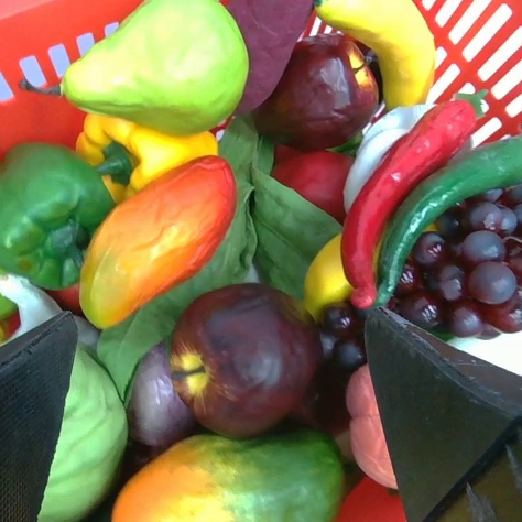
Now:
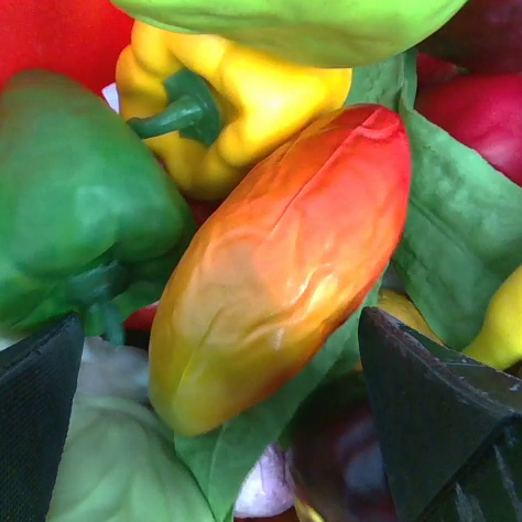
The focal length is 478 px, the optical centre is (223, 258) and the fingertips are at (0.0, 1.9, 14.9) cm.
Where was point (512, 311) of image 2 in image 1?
[315, 279]
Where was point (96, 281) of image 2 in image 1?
[67, 235]
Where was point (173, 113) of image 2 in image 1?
[106, 164]
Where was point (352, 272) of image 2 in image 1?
[187, 227]
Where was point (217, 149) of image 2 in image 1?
[130, 184]
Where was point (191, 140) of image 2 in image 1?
[118, 183]
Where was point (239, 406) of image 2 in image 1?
[135, 302]
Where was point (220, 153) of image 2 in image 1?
[132, 185]
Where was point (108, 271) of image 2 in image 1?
[74, 230]
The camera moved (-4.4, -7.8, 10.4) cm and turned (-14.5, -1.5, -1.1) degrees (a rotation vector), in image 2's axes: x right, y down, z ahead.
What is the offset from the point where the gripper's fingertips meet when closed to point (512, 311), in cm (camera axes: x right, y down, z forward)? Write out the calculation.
In image 1: (315, 279)
Lens distortion: small
Without the rotation = (315, 279) rotated by (14.5, 1.5, 1.1) degrees = (331, 158)
Shift in x = 331 - 512 = -181 px
Pixels from centre = 331 - 223 = 108 px
Depth = (focal length × move right - pixels from centre × move ahead) / shift = (478 × (-4.4) - 108 × 10.4) / (-181) = (-2103.2 - 1123.2) / (-181) = -3226.4 / (-181) = 17.8 cm
Right of the camera = (x - centre x) × depth / focal length = (512 - 223) × 17.8 / 478 = 10.8 cm
Down from the camera = (y - centre y) × depth / focal length = (311 - 258) × 17.8 / 478 = 2.0 cm
From the fingertips = (right, down, depth) - fingertips = (10.8, 2.0, 17.8) - (0.0, 1.9, 14.9) = (10.8, 0.1, 2.9) cm
Would closing now pinch that exact spot? no
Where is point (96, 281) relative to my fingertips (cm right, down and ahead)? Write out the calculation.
In image 1: (67, 235)
Lens distortion: small
Without the rotation = (67, 235) rotated by (14.5, 1.5, 1.1) degrees = (76, 107)
Shift in y = 107 - 281 = -174 px
Pixels from centre = 107 - 258 = -151 px
Depth = (focal length × move down - pixels from centre × move ahead) / shift = (478 × (-7.8) - (-151) × 10.4) / (-174) = (-3728.4 - (-1570.4)) / (-174) = -2158 / (-174) = 12.4 cm
Right of the camera = (x - centre x) × depth / focal length = (96 - 223) × 12.4 / 478 = -3.3 cm
Down from the camera = (y - centre y) × depth / focal length = (281 - 258) × 12.4 / 478 = 0.6 cm
From the fingertips = (right, down, depth) - fingertips = (-3.3, 0.6, 12.4) - (0.0, 1.9, 14.9) = (-3.3, -1.3, -2.5) cm
Would closing now pinch that exact spot? no
